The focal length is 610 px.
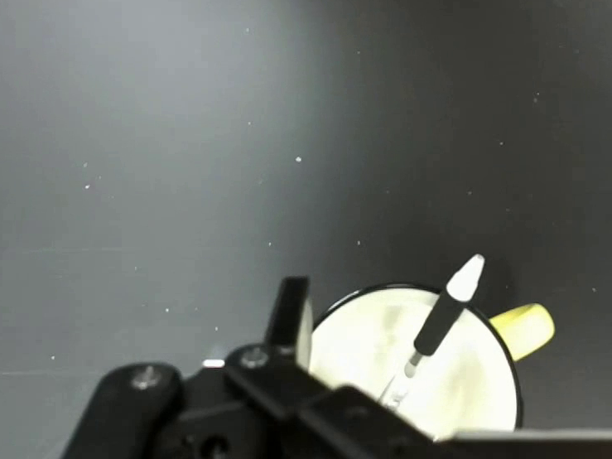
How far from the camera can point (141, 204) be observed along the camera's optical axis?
0.356 metres

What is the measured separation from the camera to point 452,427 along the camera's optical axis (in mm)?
240

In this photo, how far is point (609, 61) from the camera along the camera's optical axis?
350 millimetres

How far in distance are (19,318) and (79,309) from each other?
0.108 ft

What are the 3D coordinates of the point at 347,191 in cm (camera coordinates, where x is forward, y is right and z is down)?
(34.8, 2.4, -2.2)

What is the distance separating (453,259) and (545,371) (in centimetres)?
7.9

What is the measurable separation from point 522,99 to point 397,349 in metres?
0.186

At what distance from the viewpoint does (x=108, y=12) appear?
0.378 metres

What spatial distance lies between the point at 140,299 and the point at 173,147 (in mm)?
89

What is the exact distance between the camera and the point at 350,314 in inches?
9.79

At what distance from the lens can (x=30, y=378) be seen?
34.4 centimetres

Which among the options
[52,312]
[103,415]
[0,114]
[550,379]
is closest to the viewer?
[103,415]

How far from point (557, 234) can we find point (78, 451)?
11.84 inches

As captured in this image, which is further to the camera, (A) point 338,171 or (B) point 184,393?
(A) point 338,171

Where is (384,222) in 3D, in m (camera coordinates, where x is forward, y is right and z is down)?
(0.343, 0.045, -0.004)

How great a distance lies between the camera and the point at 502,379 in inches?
9.51

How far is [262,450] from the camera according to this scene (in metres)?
0.117

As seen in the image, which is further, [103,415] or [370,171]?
[370,171]

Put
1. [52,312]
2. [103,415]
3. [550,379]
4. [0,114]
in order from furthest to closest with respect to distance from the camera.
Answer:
[0,114] → [52,312] → [550,379] → [103,415]

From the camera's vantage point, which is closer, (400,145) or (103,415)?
(103,415)

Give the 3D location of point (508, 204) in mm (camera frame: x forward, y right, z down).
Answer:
(340, 116, -14)

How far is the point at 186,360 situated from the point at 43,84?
0.183 meters

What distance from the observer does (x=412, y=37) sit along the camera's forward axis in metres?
0.362
